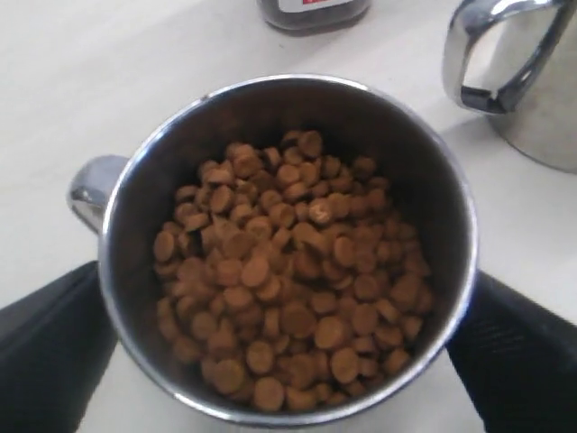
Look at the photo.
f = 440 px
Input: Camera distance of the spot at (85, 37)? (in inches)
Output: 10.0in
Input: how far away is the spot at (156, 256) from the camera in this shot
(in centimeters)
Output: 10.9cm
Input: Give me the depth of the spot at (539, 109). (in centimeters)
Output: 16.2cm
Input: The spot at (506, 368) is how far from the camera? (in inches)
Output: 3.1in
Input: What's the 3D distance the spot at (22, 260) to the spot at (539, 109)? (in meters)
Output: 0.214m
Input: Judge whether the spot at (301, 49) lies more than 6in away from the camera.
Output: yes
